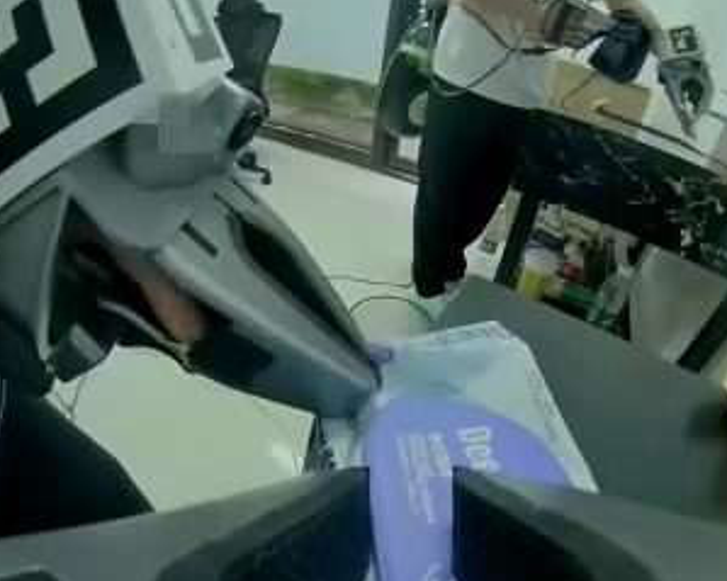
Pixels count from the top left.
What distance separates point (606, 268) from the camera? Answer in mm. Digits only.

1047

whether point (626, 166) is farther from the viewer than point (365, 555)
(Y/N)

Y.

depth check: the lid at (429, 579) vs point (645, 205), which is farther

point (645, 205)

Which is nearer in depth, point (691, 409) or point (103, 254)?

point (103, 254)

